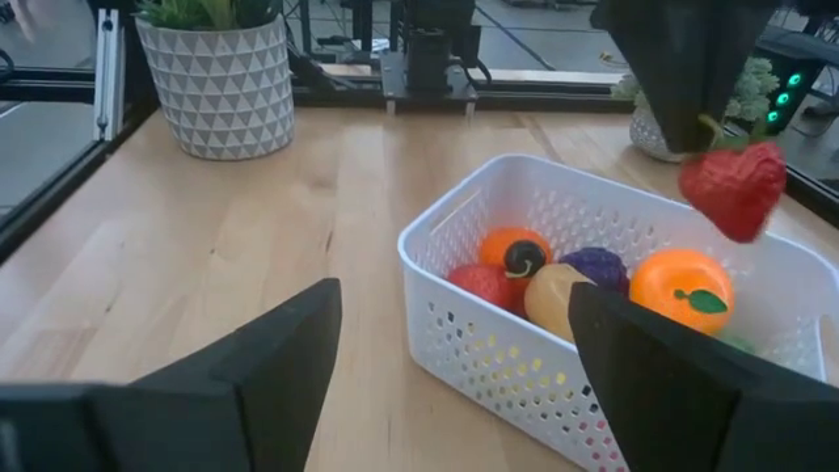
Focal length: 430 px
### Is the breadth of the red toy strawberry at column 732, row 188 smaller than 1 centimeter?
Nope

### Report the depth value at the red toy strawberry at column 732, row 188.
14.9 centimeters

